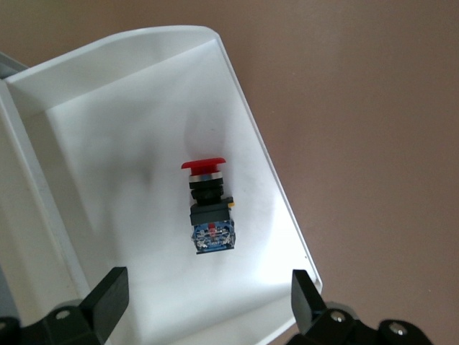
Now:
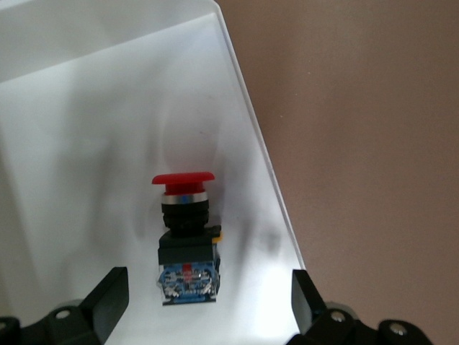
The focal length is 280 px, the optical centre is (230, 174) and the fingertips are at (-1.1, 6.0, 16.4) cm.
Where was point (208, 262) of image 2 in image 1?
[226, 221]
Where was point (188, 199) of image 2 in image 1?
[208, 177]
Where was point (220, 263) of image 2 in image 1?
[234, 224]
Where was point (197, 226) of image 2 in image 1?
[216, 196]
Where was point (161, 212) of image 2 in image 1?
[189, 188]
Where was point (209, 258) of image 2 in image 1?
[227, 218]
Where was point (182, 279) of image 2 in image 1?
[209, 234]
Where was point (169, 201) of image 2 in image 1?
[195, 179]
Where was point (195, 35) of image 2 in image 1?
[201, 57]
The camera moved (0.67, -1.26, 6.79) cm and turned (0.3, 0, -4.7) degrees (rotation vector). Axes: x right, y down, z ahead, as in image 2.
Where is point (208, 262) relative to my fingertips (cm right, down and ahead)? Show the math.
In image 1: (226, 221)
Lens distortion: small
Without the rotation = (226, 221) rotated by (-0.3, 0, 4.7) degrees = (222, 222)
Disparity in y = 222 - 262 = -40 px
Pixels from centre = 222 - 174 = 48 px
Depth = (focal length * move down - pixels from centre * move ahead) / disparity = (280 * (-1.26) - 48 * 6.79) / (-40) = (-352.8 - 325.92) / (-40) = -678.72 / (-40) = 17.0 cm
Right of the camera = (x - centre x) * depth / focal length = (208 - 230) * 17.0 / 280 = -1.3 cm
Down from the camera = (y - centre y) * depth / focal length = (262 - 174) * 17.0 / 280 = 5.3 cm
Offset = (right, down, depth) - fingertips = (-1.3, 5.3, 17.0) - (-1.1, 6.0, 16.4) = (-0.2, -0.7, 0.6) cm
Between the fingers? maybe
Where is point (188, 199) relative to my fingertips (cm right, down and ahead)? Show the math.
In image 1: (208, 177)
Lens distortion: small
Without the rotation = (208, 177) rotated by (-0.3, 0, 4.7) degrees = (208, 177)
Disparity in y = 177 - 199 = -22 px
Pixels from centre = 177 - 174 = 3 px
Depth = (focal length * move down - pixels from centre * move ahead) / disparity = (280 * (-1.26) - 3 * 6.79) / (-22) = (-352.8 - 20.37) / (-22) = -373.17 / (-22) = 17.0 cm
Right of the camera = (x - centre x) * depth / focal length = (188 - 230) * 17.0 / 280 = -2.5 cm
Down from the camera = (y - centre y) * depth / focal length = (199 - 174) * 17.0 / 280 = 1.5 cm
Offset = (right, down, depth) - fingertips = (-2.5, 1.5, 17.0) - (-1.1, 6.0, 16.4) = (-1.4, -4.5, 0.6) cm
Between the fingers? no
